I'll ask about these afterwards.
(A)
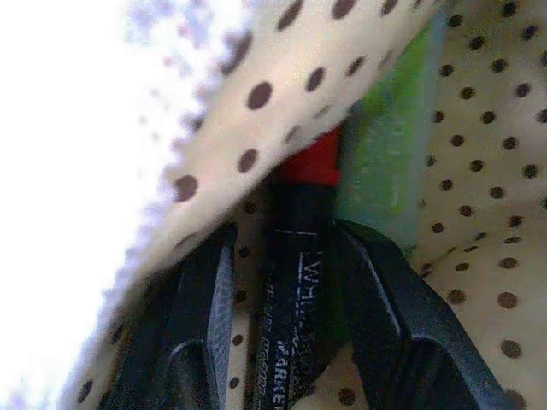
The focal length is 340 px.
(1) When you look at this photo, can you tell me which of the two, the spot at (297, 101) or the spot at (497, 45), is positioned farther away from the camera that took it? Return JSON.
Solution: {"result": "spot at (497, 45)"}
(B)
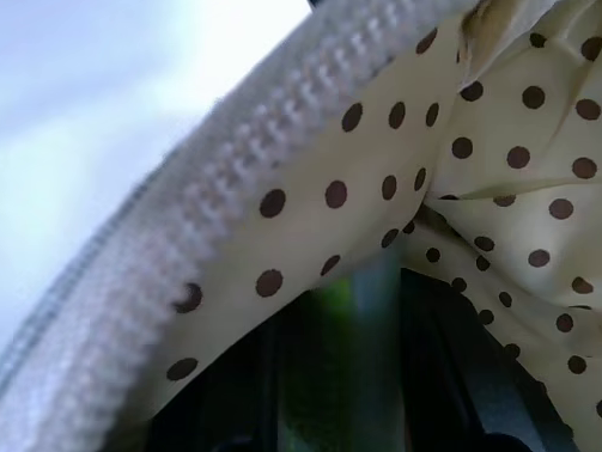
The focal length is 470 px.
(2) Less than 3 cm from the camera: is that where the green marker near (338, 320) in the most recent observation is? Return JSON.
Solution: {"result": false}
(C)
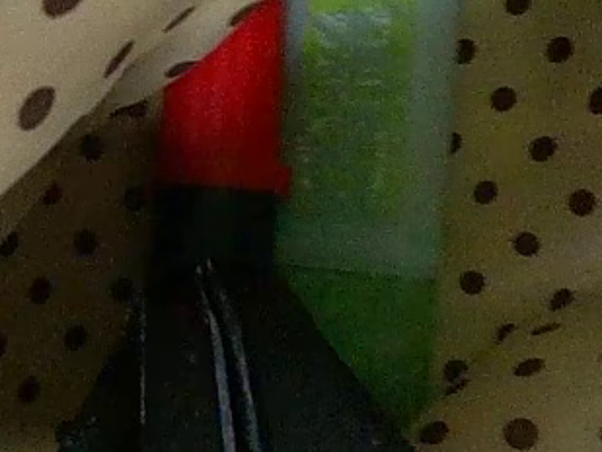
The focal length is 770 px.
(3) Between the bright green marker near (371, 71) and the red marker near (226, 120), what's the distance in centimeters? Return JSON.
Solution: {"result_cm": 2.0}
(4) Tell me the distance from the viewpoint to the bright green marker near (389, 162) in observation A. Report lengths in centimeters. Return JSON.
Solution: {"result_cm": 10.0}
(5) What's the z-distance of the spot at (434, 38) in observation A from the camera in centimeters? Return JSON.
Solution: {"result_cm": 9.8}
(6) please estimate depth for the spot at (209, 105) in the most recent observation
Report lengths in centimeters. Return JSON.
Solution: {"result_cm": 8.7}
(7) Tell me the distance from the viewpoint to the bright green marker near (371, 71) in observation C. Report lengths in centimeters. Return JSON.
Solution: {"result_cm": 9.6}
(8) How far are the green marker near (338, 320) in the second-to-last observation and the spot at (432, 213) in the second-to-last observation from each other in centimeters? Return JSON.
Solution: {"result_cm": 3.1}
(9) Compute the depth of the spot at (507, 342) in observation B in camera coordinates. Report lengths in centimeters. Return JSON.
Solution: {"result_cm": 8.7}
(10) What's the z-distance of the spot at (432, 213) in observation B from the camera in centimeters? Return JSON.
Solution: {"result_cm": 8.9}
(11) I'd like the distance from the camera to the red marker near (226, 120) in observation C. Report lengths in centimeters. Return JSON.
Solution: {"result_cm": 8.7}
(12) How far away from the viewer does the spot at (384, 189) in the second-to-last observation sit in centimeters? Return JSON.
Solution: {"result_cm": 6.6}
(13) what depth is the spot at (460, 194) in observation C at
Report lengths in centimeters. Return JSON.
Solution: {"result_cm": 10.3}
